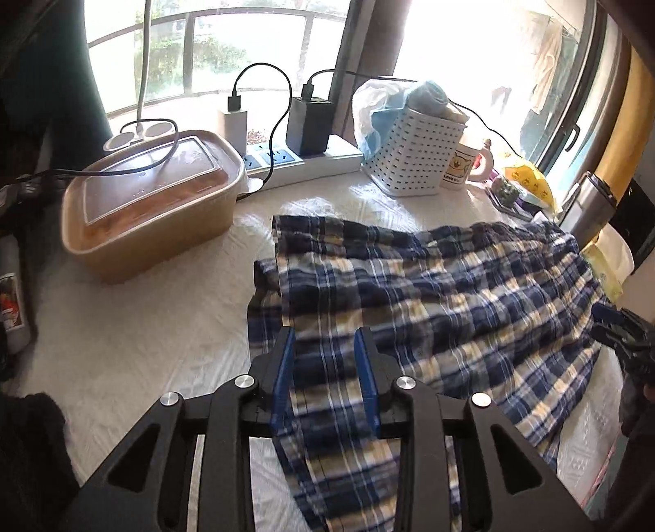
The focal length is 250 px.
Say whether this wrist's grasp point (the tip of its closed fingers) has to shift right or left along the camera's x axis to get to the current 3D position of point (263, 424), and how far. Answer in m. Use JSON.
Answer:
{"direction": "left", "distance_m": 0.019}

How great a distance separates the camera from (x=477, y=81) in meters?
1.151

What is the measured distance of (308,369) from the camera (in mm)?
136

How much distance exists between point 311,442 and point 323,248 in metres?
0.121

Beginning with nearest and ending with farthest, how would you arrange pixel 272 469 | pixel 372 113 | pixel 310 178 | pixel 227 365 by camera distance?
pixel 272 469 → pixel 227 365 → pixel 372 113 → pixel 310 178

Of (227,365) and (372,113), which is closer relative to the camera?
(227,365)

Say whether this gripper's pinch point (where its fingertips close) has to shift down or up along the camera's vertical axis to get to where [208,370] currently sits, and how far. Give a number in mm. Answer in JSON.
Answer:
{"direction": "down", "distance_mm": 29}

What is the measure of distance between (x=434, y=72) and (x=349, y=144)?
179.9 centimetres

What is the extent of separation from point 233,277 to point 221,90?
1.731 metres

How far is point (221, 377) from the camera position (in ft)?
0.458

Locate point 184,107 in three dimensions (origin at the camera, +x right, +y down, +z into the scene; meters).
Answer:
(-0.920, -1.072, 1.180)

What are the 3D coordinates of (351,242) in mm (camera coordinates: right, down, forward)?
(18, -21, 180)

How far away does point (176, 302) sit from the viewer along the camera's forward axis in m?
0.163

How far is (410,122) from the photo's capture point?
0.221 metres

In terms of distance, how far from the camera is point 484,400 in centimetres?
6.1

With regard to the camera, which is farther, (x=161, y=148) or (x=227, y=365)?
(x=161, y=148)

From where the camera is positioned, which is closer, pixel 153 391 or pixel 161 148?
pixel 153 391

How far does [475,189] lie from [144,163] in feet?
1.541

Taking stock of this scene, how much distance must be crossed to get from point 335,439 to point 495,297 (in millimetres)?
176

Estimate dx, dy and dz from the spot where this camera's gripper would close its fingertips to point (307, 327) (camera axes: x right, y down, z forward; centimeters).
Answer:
(-1.1, -0.2, 1.4)

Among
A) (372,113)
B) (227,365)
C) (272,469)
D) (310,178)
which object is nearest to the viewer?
(272,469)

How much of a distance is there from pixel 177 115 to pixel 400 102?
1.622 meters

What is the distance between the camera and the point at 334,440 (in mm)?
116

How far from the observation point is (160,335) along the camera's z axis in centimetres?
14.5

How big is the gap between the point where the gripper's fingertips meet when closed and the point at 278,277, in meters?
0.048

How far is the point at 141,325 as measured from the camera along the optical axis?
5.67 inches

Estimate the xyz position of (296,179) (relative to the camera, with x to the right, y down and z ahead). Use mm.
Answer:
(-34, -106, 275)
